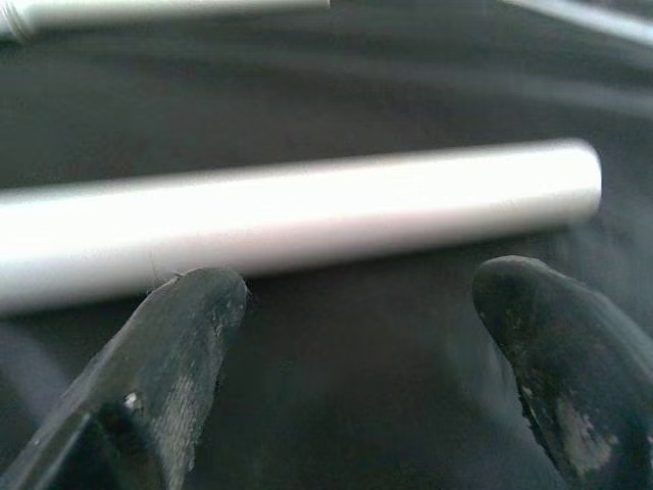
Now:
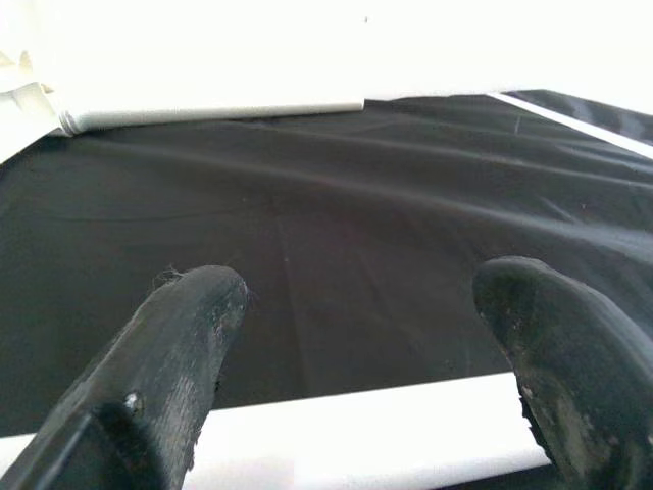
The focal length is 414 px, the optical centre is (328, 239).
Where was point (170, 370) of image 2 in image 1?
on the gripper
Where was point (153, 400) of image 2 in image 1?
on the gripper
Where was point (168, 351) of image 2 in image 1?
on the gripper
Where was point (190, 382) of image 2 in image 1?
on the gripper
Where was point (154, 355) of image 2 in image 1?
on the gripper
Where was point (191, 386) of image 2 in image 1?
on the gripper
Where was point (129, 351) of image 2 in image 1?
on the gripper
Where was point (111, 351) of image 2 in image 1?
on the gripper
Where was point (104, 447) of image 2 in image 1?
on the gripper
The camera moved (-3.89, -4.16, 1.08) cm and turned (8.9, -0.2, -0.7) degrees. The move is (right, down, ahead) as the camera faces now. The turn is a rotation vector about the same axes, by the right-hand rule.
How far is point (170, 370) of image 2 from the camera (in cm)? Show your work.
In image 1: it moves with the camera, so can't triangulate
Estimated depth ≈ 6.3 cm
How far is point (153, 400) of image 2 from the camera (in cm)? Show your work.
In image 1: it moves with the camera, so can't triangulate
Estimated depth ≈ 5.9 cm
